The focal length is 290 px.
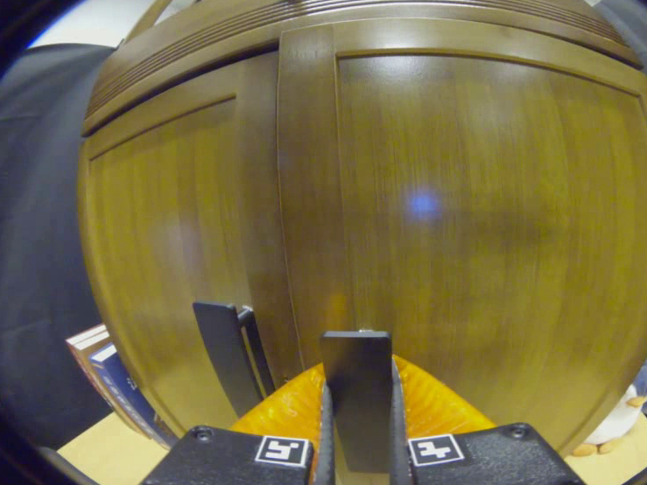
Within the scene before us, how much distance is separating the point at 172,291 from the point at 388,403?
0.578 feet

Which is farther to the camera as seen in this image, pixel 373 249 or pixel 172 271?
pixel 172 271

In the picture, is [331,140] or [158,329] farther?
[158,329]

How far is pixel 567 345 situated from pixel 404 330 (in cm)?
11.6

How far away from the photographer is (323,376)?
0.12 meters

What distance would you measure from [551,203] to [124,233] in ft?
1.03

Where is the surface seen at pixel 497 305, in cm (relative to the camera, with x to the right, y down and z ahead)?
(9.5, 3.9, 12.8)

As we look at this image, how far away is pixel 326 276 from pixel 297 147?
0.255 feet

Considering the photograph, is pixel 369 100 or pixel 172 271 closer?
pixel 369 100

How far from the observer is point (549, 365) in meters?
0.12

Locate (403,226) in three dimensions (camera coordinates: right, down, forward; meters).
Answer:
(0.039, -0.009, 0.135)

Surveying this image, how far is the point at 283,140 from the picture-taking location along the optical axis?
140 millimetres

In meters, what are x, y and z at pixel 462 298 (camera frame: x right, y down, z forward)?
(0.074, 0.034, 0.133)

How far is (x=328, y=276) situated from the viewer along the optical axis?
14.4 cm

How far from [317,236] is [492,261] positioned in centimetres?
9.2

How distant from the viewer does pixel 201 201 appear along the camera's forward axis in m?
0.17

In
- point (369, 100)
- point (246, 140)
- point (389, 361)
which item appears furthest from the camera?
point (246, 140)

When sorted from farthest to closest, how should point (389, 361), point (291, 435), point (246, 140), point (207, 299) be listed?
point (207, 299) → point (246, 140) → point (389, 361) → point (291, 435)

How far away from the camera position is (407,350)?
0.15 metres

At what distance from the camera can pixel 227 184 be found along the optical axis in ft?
0.53

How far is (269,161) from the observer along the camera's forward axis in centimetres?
14.7

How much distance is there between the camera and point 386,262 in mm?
140

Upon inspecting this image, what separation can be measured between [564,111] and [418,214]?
11.6 centimetres
